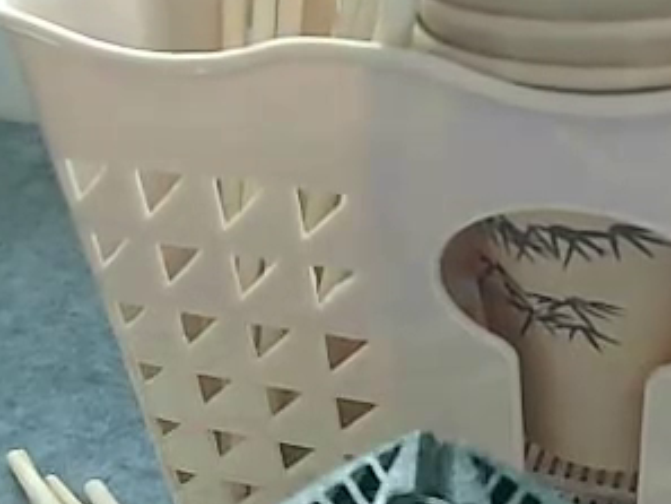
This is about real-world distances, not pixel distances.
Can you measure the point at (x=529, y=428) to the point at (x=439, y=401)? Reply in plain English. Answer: About 1.9 centimeters apart.
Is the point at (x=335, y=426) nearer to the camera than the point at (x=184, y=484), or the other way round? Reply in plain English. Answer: The point at (x=335, y=426) is nearer the lens.
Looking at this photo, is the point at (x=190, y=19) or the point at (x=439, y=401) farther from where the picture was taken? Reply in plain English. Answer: The point at (x=190, y=19) is more distant.
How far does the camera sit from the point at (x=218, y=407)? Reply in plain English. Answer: It's roughly 21.9 centimeters from the lens.
